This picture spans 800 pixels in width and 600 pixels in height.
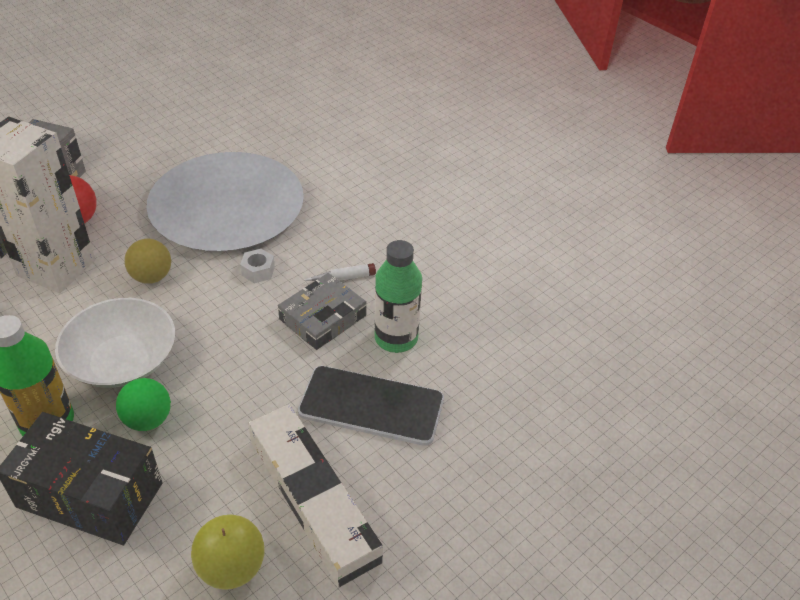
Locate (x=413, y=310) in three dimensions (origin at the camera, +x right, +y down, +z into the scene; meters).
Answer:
(0.015, 0.012, 0.977)

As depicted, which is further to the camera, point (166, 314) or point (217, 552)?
point (166, 314)

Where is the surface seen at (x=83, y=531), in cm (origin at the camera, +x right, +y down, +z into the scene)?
(-31.3, 22.9, 84.5)

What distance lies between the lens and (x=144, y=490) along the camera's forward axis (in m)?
0.85

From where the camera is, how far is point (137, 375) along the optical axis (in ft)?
3.21

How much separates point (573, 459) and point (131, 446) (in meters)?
0.46

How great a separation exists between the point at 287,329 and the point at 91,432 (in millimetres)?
274

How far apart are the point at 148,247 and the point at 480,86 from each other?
0.65 meters

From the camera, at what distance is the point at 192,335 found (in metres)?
1.03

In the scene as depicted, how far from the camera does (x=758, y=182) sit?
127.4 centimetres

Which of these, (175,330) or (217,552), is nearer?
(217,552)

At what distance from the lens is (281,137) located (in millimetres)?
1314

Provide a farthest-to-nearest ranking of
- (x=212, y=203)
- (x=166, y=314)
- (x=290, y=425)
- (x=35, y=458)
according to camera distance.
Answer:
(x=212, y=203) > (x=166, y=314) > (x=290, y=425) > (x=35, y=458)

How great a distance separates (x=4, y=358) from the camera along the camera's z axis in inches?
32.87

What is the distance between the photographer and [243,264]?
42.83 inches

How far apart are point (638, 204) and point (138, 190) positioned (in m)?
0.71

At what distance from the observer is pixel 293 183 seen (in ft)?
3.99
